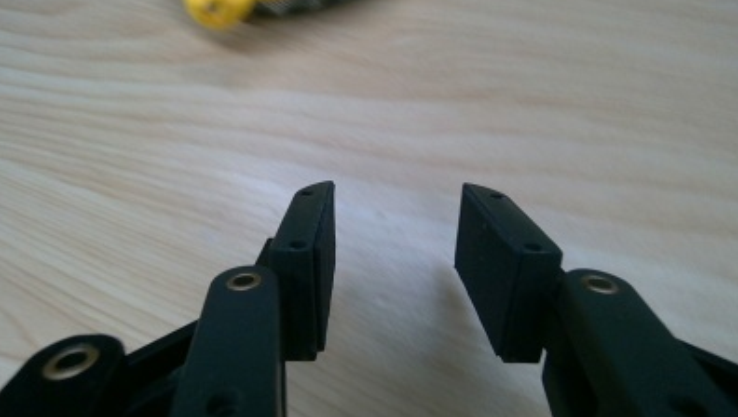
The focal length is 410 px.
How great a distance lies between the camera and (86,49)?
17.2 centimetres

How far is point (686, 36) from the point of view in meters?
0.17

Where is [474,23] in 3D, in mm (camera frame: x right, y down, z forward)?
(45, -80, 174)

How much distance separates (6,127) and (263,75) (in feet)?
0.33

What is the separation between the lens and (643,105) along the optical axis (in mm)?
150

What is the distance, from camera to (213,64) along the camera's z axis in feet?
0.54

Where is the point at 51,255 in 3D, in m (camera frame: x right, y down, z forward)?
(-0.101, 0.015, 0.126)

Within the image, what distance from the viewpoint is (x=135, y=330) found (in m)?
0.12

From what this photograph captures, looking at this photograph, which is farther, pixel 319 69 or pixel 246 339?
pixel 319 69

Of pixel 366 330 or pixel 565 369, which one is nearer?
pixel 565 369

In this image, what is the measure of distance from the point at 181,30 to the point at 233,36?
2.5 cm

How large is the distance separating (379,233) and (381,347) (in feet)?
0.11

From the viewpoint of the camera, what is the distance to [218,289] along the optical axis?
2.61 inches

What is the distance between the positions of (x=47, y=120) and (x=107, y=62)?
0.03 metres

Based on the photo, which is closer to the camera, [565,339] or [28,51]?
[565,339]

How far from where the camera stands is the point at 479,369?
0.11 metres

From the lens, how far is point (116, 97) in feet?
0.52

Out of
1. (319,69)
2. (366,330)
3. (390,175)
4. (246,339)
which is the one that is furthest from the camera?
(319,69)

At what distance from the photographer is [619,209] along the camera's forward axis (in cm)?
13.0

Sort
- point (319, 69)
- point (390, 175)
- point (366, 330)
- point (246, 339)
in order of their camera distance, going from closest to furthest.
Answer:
1. point (246, 339)
2. point (366, 330)
3. point (390, 175)
4. point (319, 69)

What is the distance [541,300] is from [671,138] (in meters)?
0.11

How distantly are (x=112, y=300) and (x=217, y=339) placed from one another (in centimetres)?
8.4

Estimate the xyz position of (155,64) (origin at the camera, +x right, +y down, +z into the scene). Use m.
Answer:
(-0.089, -0.060, 0.167)
